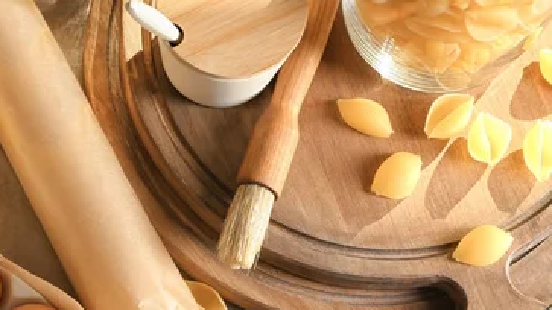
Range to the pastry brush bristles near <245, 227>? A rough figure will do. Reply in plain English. Seen from the camera, the pastry brush bristles near <245, 227> lies at a depth of 93 cm.
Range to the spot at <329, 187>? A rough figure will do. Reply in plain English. Seen from the camera, the spot at <329, 187> lies at a depth of 97 cm.
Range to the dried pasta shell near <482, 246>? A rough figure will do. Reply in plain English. Seen from the camera, the dried pasta shell near <482, 246> lies at a depth of 96 cm.
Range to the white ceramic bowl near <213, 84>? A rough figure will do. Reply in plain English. Seen from the camera, the white ceramic bowl near <213, 84> lies at a depth of 95 cm.
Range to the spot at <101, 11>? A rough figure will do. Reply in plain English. Seen from the camera, the spot at <101, 11> lies at a depth of 101 cm.
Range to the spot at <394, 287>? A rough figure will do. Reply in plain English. Seen from the camera, the spot at <394, 287> lies at a depth of 98 cm.
